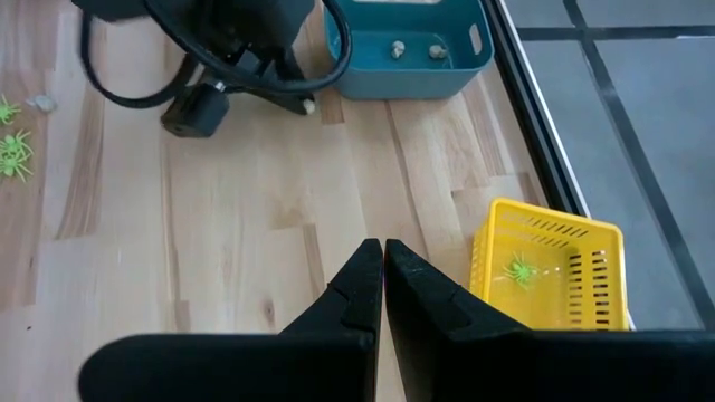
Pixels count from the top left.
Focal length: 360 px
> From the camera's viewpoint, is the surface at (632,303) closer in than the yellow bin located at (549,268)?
No
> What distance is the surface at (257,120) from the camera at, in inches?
13.6 inches
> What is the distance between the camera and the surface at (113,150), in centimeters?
31.9 centimeters
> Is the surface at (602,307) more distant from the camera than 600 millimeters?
No
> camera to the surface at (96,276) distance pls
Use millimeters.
284 millimeters
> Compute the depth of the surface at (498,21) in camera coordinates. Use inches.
16.1 inches
